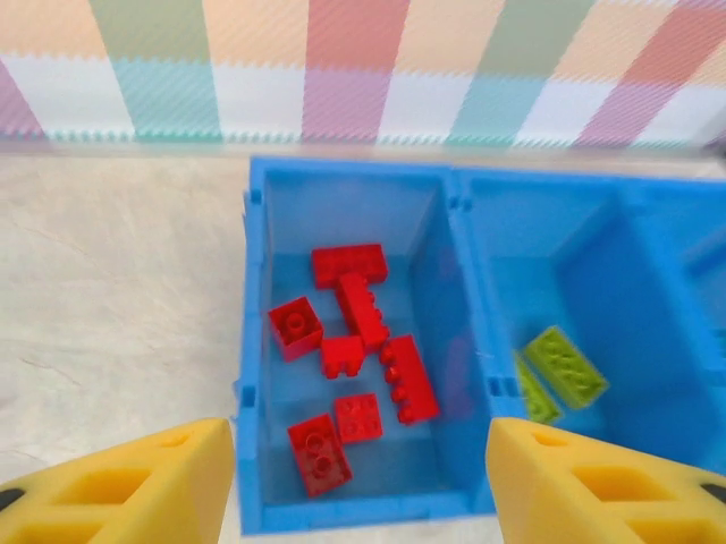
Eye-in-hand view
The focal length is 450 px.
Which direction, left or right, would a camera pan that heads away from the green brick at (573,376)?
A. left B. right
A. left
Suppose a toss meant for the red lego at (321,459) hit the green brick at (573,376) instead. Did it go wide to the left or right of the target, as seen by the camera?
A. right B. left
A. right
